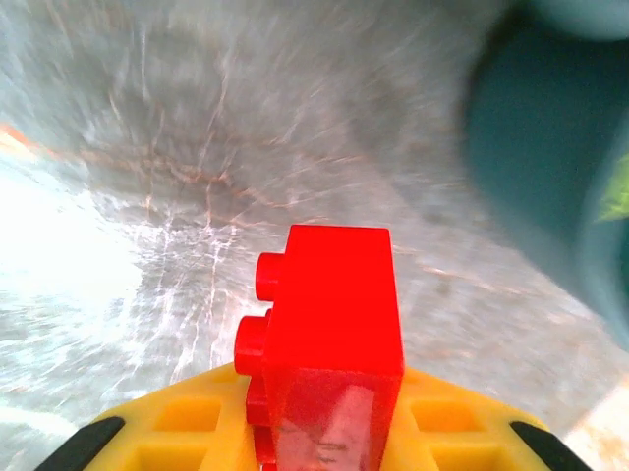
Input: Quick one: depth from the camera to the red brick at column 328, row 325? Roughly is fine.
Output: ~0.06 meters
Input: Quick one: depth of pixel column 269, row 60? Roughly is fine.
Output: ~0.11 meters
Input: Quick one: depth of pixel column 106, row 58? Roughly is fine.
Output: ~0.09 meters
